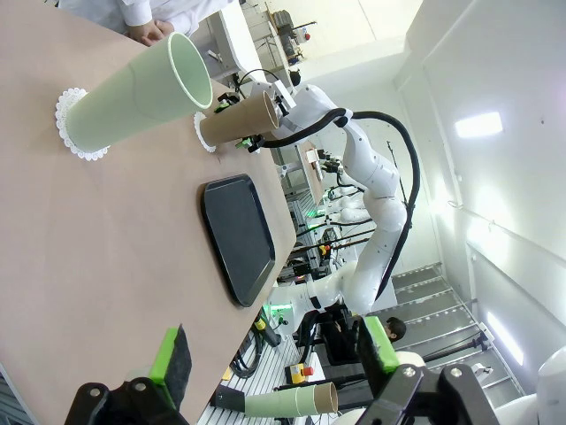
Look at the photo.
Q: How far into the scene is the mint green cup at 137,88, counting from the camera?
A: About 264 millimeters.
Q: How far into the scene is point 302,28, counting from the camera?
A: About 4297 millimeters.
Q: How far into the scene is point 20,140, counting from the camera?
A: About 227 millimeters.
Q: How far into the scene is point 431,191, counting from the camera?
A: About 4778 millimeters.
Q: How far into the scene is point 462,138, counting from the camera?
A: About 3255 millimeters.
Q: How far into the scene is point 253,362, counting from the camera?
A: About 975 millimeters.
